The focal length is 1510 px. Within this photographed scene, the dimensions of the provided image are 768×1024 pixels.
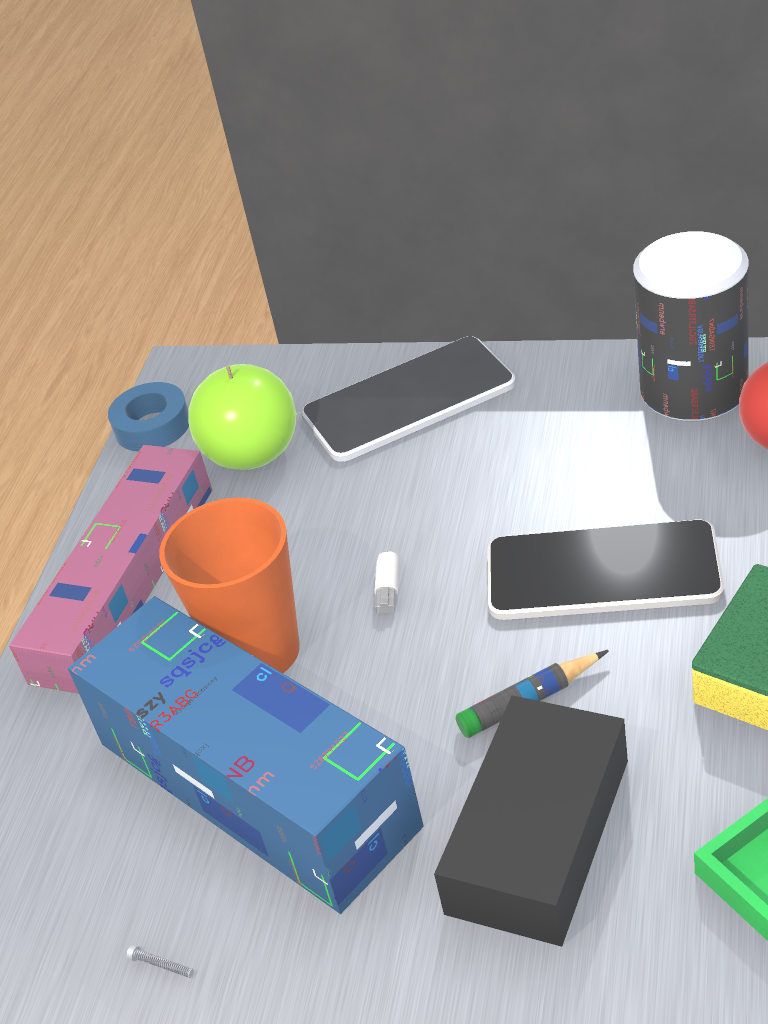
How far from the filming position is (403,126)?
1348 millimetres

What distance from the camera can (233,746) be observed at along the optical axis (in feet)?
2.60

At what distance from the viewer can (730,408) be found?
102.7cm

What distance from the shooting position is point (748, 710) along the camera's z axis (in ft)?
2.72

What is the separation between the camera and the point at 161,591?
99.3 centimetres

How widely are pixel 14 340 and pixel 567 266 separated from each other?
4.415ft

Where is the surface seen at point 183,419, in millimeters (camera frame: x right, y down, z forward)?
(-148, -68, 1111)

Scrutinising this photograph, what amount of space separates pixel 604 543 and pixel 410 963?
0.31 meters

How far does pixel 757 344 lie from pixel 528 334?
41.9cm

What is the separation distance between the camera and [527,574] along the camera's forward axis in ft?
3.08

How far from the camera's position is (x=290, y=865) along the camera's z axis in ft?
2.61

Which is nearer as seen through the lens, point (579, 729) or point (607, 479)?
point (579, 729)

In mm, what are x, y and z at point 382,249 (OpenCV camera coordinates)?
(-1, -251, 1443)

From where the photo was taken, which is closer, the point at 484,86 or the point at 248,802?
the point at 248,802

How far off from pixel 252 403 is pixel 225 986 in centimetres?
40.7

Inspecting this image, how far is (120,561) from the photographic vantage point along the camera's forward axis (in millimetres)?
964

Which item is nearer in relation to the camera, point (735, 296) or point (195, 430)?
point (735, 296)
